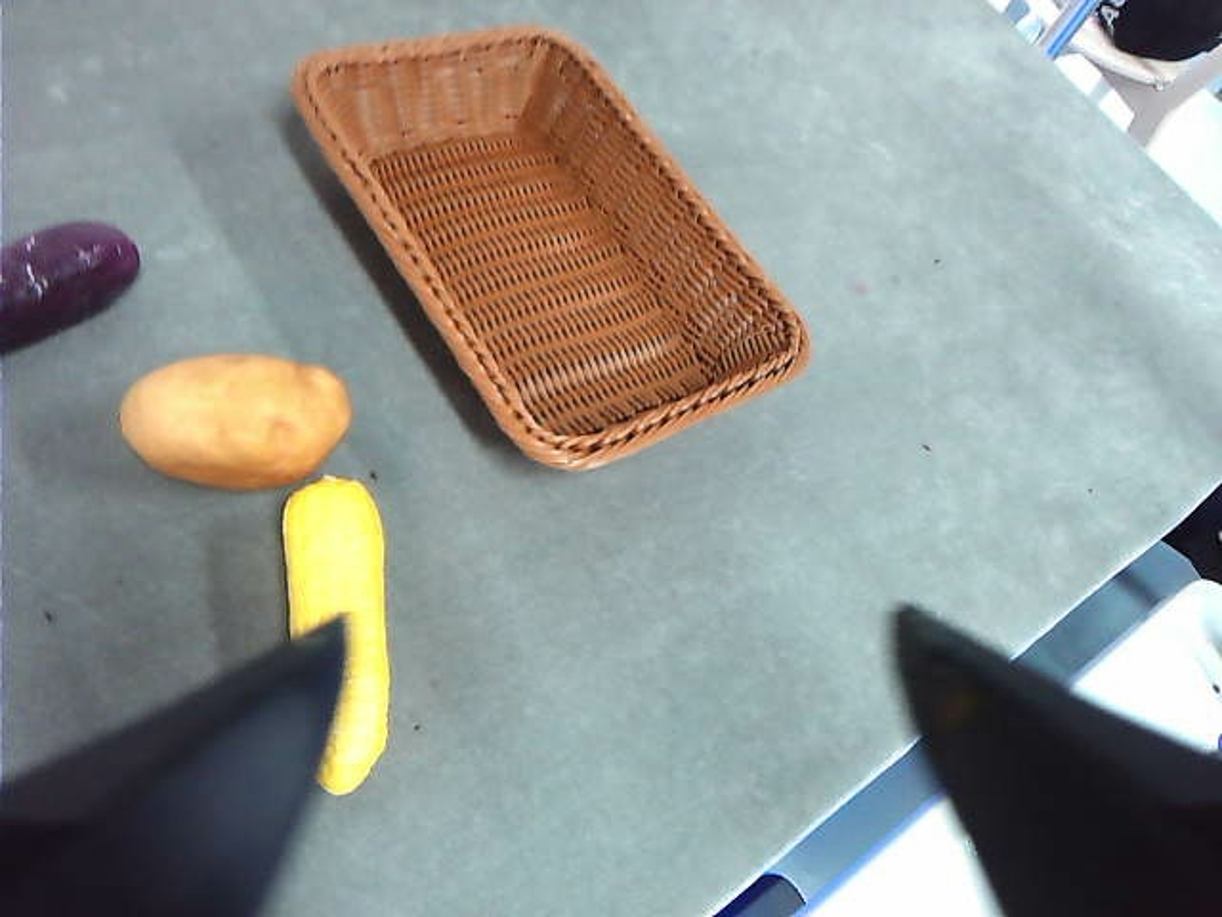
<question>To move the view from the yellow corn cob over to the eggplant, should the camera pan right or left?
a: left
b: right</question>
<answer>a</answer>
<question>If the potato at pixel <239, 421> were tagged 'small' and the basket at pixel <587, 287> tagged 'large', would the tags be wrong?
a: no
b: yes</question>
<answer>a</answer>
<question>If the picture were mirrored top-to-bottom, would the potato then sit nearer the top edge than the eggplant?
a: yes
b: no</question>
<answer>a</answer>
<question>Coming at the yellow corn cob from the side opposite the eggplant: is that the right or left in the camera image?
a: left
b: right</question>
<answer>b</answer>
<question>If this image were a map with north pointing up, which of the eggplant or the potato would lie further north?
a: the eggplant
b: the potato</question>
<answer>a</answer>
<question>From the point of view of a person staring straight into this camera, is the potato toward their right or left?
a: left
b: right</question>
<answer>b</answer>
